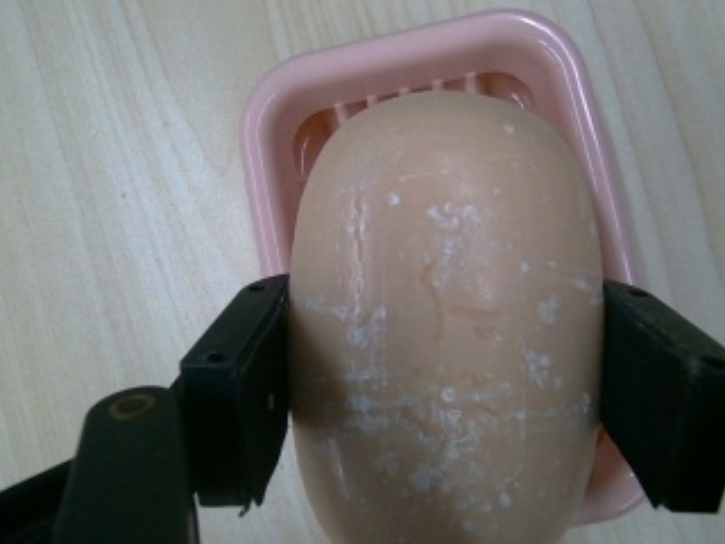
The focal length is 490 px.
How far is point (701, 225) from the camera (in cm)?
14.3
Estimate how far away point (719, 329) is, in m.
0.142
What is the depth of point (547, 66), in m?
0.116
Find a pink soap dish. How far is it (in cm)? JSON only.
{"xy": [497, 53], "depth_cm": 11.8}
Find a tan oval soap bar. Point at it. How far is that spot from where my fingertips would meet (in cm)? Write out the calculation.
Where the fingertips would meet: at (430, 300), depth: about 11.2 cm
Tan oval soap bar: at (447, 284), depth: about 7.3 cm
Ahead = object depth - fingertip depth = 7.3 - 11.2 = -3.9 cm
Right of the fingertips: about -0.1 cm
Down from the fingertips: about -0.5 cm
Distance = sqrt(ahead^2 + right^2 + down^2) = sqrt((-3.9)^2 + (-0.1)^2 + (-0.5)^2) = 3.9 cm
